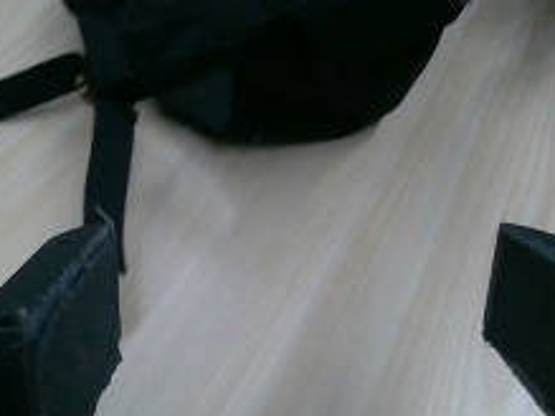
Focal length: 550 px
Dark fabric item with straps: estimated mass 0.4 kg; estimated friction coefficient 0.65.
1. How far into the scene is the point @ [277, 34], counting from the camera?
About 185 mm.
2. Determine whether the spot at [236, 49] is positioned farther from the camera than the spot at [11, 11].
no
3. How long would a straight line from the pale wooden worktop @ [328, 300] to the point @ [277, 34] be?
Roughly 96 mm.
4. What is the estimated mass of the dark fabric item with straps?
0.4 kg
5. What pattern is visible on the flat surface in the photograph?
The surface has a pale, streaky wood-grain pattern.
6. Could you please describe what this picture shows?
A dark fabric item with straps lies on a pale wood-grain surface, with two dark gripper jaws visible at the lower left and right edges.
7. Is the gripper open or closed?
The gripper is open.
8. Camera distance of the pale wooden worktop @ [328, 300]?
The depth is 205 mm.
